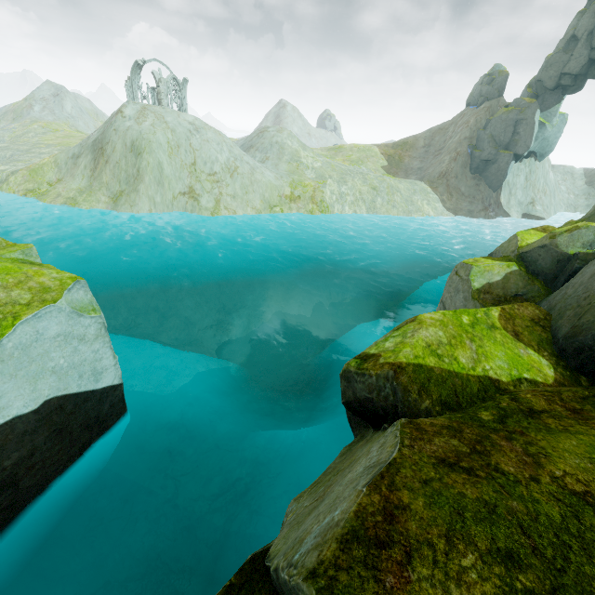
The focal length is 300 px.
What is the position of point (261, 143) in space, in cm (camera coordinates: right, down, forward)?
(-454, -1952, 3775)

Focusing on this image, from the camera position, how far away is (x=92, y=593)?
24.1 feet

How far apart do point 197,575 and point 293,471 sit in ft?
12.0

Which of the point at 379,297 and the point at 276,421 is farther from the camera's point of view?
the point at 379,297

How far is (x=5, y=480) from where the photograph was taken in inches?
229

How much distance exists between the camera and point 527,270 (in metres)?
11.6

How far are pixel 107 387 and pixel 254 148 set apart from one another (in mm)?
36959

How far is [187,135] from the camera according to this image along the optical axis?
2877cm

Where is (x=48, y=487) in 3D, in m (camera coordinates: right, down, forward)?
(-5.99, 4.58, 7.17)

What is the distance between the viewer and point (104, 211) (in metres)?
27.3

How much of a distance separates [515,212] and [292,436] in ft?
164

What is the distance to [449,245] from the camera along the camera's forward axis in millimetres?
37156

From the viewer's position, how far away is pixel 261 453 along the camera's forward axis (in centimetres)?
1044

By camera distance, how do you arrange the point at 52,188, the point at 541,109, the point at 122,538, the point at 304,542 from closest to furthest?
the point at 304,542 → the point at 122,538 → the point at 52,188 → the point at 541,109

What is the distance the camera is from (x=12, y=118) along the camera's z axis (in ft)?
191

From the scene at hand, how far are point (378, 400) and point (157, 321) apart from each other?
21.8m

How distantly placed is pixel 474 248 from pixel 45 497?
4580 cm

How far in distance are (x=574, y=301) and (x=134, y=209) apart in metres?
30.7

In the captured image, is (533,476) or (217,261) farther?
(217,261)

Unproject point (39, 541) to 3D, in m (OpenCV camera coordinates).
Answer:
(-6.72, 6.35, 7.75)

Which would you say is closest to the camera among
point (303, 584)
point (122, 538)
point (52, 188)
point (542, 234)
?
point (303, 584)

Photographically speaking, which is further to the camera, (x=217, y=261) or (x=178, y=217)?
(x=178, y=217)

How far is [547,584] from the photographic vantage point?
251 centimetres
